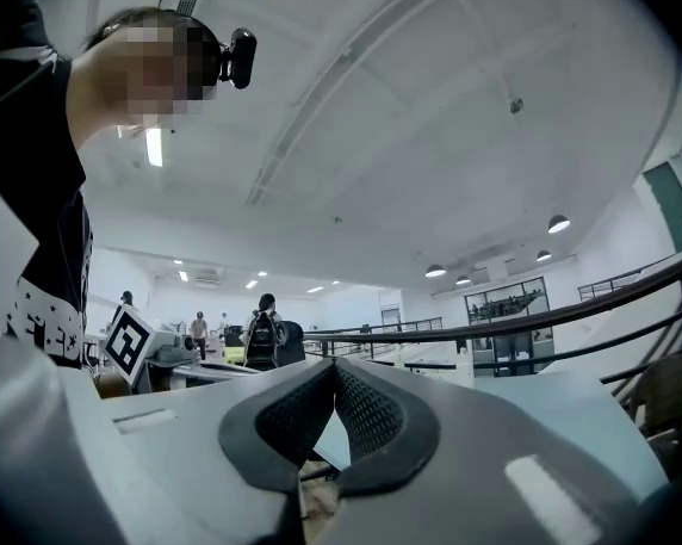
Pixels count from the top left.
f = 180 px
Looking at this photo, is point x=259, y=122 or point x=409, y=189 farther from where the picture was taken?
[a] point x=259, y=122
[b] point x=409, y=189
-> [b] point x=409, y=189
Which is nearer in depth, point x=432, y=270 or point x=372, y=153?
[a] point x=432, y=270
[b] point x=372, y=153
-> [b] point x=372, y=153
I need to know which is nearer the camera, point x=276, y=256 or point x=203, y=274.
[a] point x=203, y=274
[b] point x=276, y=256
-> [b] point x=276, y=256
How far would I have to move to get from point x=259, y=122 to point x=203, y=274 in a straight line?
[a] 5.59 metres
[b] 2.66 metres
-> [a] 5.59 metres
Point x=460, y=259 is how far from the camera?
[a] 6.45 metres
[b] 4.45 metres
[c] 9.34 metres
-> [a] 6.45 metres
